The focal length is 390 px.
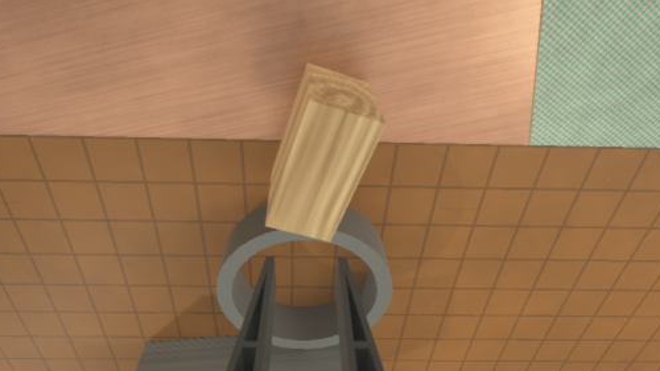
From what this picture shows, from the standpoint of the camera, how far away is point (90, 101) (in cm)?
16.3

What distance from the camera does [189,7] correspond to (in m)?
0.145

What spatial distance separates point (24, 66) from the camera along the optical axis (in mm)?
153

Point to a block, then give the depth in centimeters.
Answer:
(322, 153), 13.5 centimeters

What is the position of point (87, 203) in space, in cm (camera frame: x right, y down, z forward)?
(-12.5, 1.0, 19.2)

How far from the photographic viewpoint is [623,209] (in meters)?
0.215

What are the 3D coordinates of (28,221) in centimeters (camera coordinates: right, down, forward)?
(-16.0, 1.9, 19.5)

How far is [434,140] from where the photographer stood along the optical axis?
18.5cm

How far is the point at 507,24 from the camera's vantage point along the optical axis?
15.8cm

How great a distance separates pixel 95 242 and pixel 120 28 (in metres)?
0.120

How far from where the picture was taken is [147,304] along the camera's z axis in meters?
0.235

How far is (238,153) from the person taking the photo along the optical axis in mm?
182
